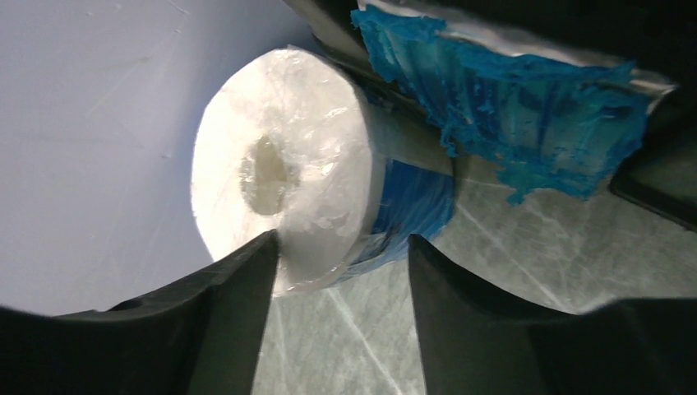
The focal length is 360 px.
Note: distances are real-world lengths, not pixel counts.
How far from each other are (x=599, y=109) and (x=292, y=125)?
0.362ft

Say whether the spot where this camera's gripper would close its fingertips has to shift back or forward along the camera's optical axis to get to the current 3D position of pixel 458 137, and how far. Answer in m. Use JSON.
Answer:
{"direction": "back", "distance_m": 0.028}

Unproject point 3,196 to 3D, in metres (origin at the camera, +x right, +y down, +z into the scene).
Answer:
(-0.139, 0.000, 0.139)

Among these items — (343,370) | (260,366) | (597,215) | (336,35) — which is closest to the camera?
(336,35)

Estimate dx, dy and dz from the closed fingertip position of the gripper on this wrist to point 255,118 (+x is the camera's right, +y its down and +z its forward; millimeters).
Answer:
(-39, -53, 10)

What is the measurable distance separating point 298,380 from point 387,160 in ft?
0.709

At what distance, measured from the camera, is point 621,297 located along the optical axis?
173 millimetres

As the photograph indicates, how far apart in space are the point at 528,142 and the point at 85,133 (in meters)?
0.170

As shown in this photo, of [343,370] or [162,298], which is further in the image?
[343,370]

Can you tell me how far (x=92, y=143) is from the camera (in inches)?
6.05

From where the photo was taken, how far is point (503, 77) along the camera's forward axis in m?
0.071

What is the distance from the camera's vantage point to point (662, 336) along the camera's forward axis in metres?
0.031

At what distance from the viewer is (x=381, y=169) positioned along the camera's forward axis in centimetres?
13.4

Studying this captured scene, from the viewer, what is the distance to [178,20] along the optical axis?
0.152 m

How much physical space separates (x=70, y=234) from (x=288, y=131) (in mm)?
118

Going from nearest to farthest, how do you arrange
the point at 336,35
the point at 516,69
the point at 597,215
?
1. the point at 516,69
2. the point at 336,35
3. the point at 597,215

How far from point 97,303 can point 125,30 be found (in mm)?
152

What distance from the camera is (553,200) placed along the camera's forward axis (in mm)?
190

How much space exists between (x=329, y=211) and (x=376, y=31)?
71mm

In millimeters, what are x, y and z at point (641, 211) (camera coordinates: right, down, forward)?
(139, 7, 171)

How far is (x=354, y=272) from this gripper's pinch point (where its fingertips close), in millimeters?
15

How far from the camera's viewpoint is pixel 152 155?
17.9 cm

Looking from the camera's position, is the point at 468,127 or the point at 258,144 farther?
the point at 258,144

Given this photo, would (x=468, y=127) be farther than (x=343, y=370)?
No

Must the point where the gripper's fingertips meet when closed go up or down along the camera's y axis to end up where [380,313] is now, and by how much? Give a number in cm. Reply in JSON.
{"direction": "down", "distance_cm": 6.1}

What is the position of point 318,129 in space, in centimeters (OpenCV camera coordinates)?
(-1.4, -2.6, 14.1)

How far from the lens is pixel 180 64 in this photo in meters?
0.164
